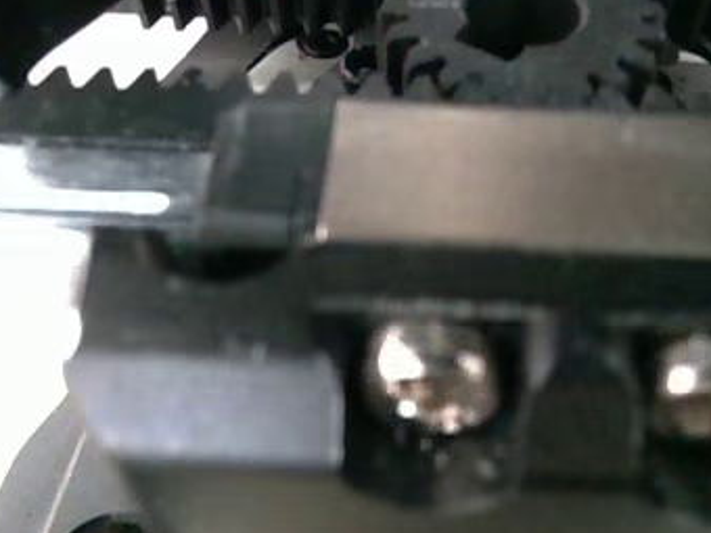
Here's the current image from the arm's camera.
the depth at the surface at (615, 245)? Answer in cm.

3.9 cm

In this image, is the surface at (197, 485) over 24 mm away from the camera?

yes

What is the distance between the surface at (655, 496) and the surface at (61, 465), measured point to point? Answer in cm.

4.7 cm

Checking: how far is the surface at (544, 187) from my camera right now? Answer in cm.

4.1 cm

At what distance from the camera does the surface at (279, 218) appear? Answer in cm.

4.1 cm

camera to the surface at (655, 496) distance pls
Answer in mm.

41 mm

